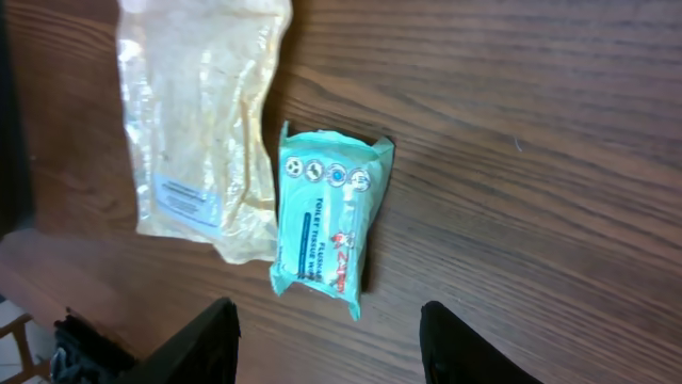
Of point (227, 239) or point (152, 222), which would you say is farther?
point (152, 222)

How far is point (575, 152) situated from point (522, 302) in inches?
3.70

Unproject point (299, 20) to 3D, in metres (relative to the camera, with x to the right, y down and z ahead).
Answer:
(-0.024, -0.109, 0.221)

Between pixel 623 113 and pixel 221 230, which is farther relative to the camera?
pixel 221 230

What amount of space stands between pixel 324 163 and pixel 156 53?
143 millimetres

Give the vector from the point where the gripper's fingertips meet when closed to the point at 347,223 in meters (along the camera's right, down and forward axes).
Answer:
(0.006, -0.015, 0.118)

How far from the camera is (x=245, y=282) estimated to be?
30.2cm

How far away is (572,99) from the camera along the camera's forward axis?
0.173m

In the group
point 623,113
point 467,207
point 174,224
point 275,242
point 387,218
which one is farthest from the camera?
point 174,224

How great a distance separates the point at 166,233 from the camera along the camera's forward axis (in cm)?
30.7

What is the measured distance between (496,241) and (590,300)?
59 mm

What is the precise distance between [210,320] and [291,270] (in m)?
0.161

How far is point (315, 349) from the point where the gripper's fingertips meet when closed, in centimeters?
21.7

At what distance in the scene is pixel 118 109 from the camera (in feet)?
1.022

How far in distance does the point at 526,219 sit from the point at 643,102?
76 millimetres

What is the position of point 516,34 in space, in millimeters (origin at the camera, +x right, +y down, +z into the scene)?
(91, -80, 176)

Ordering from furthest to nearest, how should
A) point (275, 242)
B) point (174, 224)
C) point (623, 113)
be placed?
point (174, 224) > point (275, 242) > point (623, 113)

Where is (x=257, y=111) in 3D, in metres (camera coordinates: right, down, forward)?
(-0.050, -0.049, 0.215)

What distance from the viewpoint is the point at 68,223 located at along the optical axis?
396mm

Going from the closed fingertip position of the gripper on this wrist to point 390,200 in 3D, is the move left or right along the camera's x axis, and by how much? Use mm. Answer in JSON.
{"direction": "right", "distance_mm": 35}

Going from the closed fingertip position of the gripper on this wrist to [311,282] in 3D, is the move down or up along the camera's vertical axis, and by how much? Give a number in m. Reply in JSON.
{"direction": "down", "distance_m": 0.027}

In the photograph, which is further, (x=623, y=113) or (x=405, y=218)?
(x=405, y=218)

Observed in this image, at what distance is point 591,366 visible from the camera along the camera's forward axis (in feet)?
0.662

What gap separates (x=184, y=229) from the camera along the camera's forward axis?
288mm

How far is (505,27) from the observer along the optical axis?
17.7cm

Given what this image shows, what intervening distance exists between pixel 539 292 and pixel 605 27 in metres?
0.144

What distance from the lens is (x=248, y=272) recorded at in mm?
297
